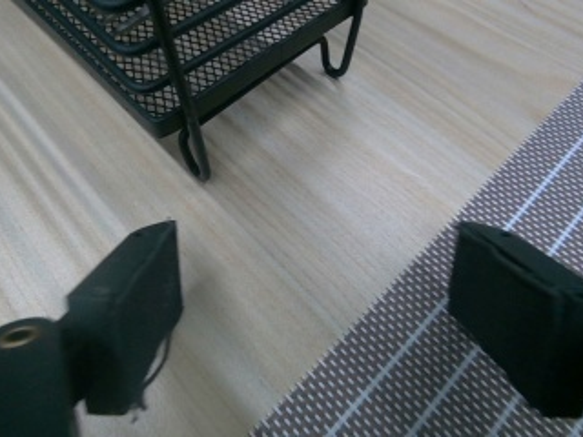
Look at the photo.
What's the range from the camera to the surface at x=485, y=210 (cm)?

The surface at x=485, y=210 sits about 11.9 centimetres away.

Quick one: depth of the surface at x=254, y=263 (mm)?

Roughly 110 millimetres from the viewpoint.

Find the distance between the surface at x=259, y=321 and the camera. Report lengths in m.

Approximately 0.102 metres.

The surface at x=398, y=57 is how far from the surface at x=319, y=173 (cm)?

Just about 6.2 centimetres.

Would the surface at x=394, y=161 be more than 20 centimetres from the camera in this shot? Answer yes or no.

No

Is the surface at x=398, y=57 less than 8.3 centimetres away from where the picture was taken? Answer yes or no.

No

